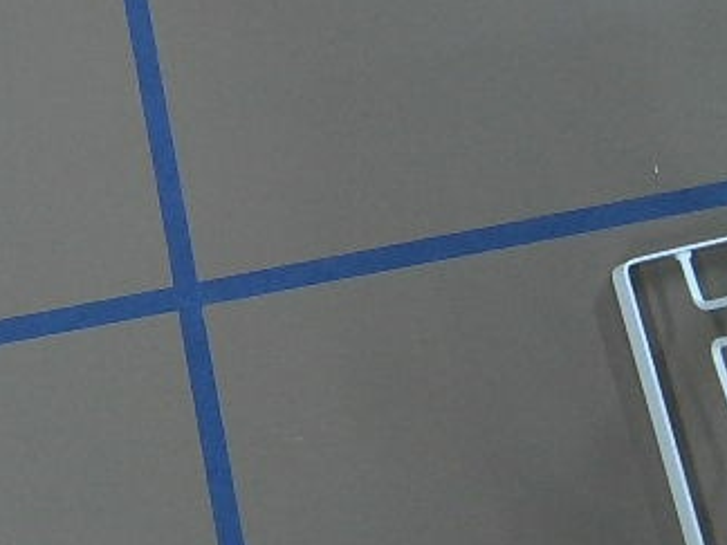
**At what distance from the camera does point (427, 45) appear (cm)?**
The camera is 44.7 cm from point (427, 45).

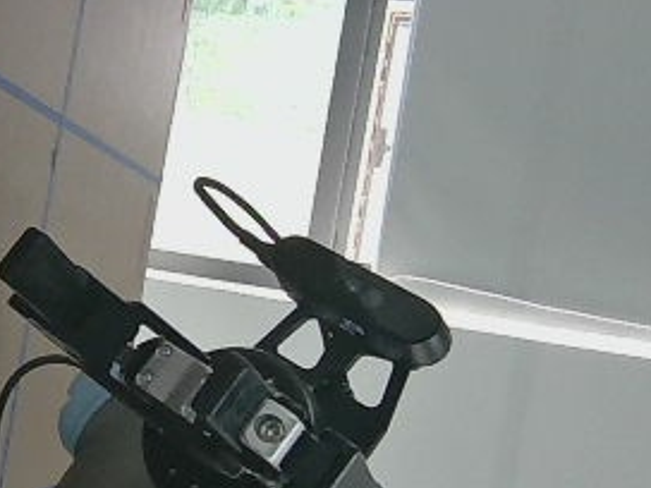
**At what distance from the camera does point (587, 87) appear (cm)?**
The camera is 256.1 cm from point (587, 87).

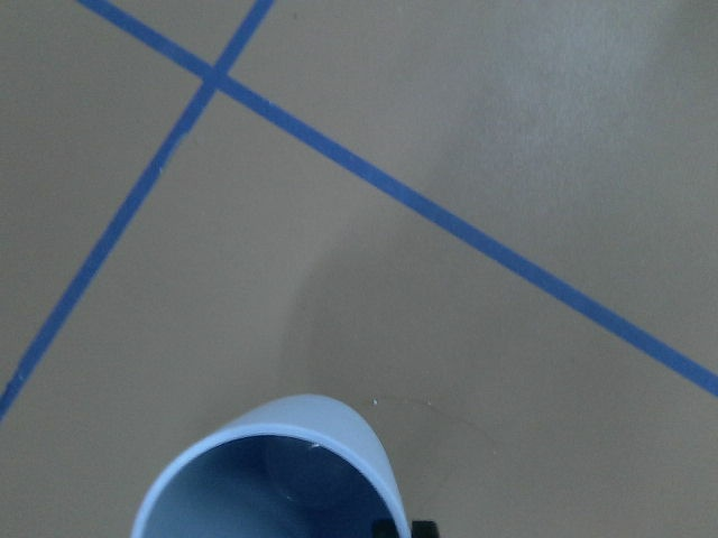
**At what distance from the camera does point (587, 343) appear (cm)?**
The camera is 29.6 cm from point (587, 343).

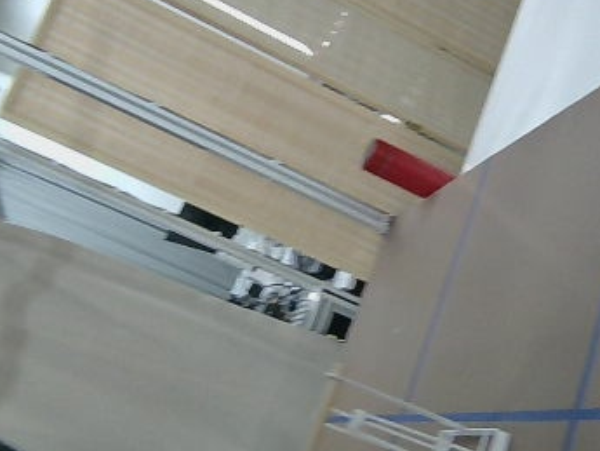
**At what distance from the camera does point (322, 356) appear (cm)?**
The camera is 201.6 cm from point (322, 356).

